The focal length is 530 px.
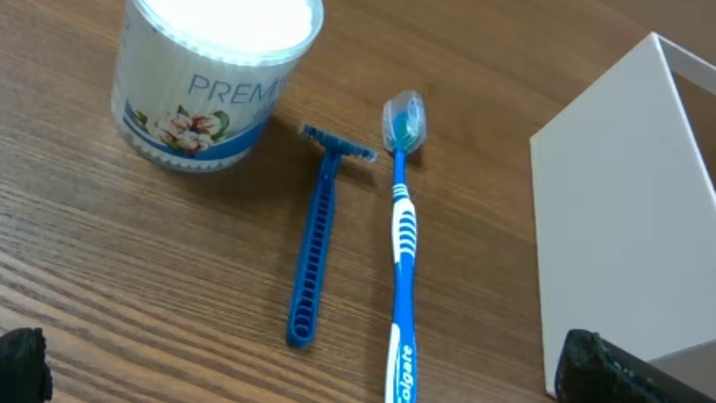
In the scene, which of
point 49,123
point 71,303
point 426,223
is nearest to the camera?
point 71,303

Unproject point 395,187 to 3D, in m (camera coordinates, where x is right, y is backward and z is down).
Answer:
(0.020, -0.290, -0.008)

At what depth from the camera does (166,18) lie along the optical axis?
183 mm

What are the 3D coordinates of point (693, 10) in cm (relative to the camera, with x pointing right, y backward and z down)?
(36.4, -60.0, -20.9)

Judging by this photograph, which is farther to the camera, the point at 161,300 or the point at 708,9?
the point at 708,9

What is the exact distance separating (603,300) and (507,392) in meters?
0.06

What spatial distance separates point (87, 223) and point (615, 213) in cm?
24.9

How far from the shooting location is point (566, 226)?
0.31 meters

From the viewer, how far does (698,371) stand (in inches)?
8.85

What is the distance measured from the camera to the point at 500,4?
49.1 centimetres

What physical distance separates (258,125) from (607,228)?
18.2 cm

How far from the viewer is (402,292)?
0.823ft

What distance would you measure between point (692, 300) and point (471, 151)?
158 mm

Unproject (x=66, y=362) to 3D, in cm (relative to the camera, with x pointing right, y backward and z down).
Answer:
(-10.3, -18.2, 5.7)

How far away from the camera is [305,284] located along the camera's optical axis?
23.5 centimetres

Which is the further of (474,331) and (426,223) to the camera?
(426,223)

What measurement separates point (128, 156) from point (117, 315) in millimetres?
75

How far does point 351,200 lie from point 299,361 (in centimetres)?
9.2

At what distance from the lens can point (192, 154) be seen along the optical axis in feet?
0.77

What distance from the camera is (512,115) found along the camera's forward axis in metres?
0.40

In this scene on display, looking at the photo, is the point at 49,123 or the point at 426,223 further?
the point at 426,223

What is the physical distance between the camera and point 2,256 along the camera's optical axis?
0.619ft

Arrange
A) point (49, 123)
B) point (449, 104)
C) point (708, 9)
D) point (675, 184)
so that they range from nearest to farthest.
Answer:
point (49, 123) < point (675, 184) < point (449, 104) < point (708, 9)
